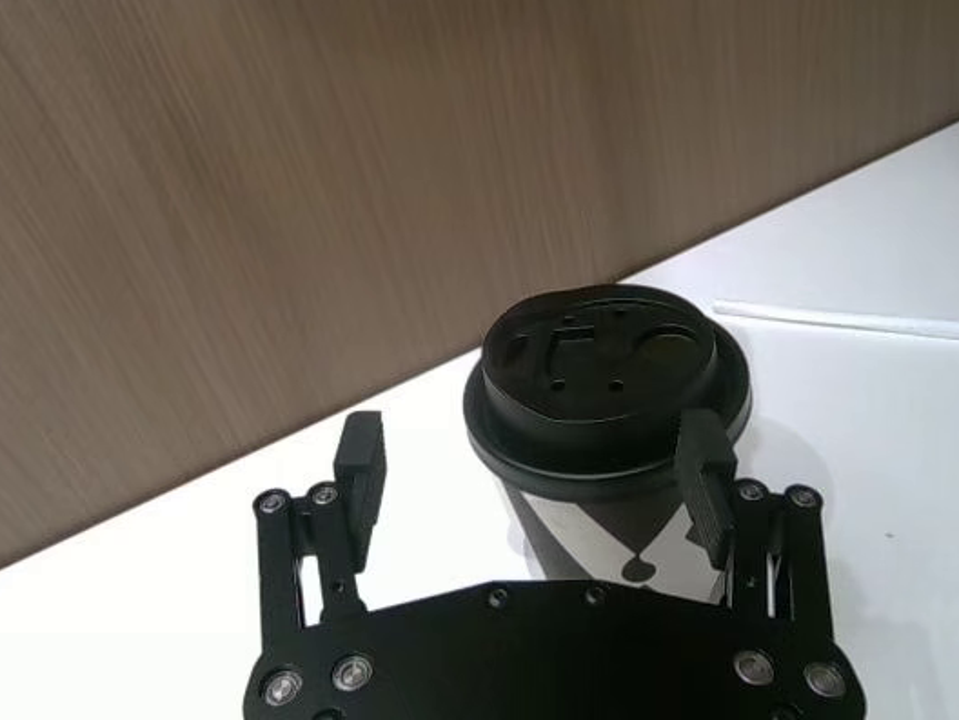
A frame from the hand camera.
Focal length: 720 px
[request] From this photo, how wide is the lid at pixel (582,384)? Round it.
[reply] Approx. 8 cm.
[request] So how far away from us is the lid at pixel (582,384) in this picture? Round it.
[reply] Approx. 19 cm.
